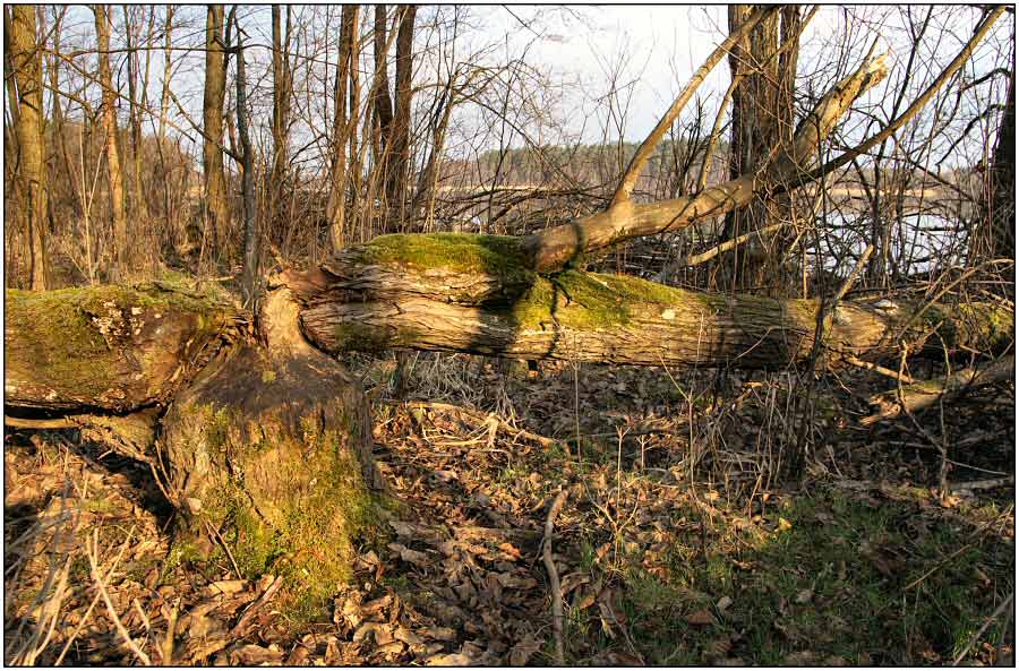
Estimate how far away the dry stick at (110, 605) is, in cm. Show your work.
Endpoints: (88, 536), (142, 664)
True size ~ 36.0 cm
Size in pixels = sqrt((142 - 88)**2 + (664 - 536)**2) = 139 px
Focal length ~ 690 px
Distance = focal length * true size / size in pixels = 690 * 36.0 / 139 = 178.7 cm
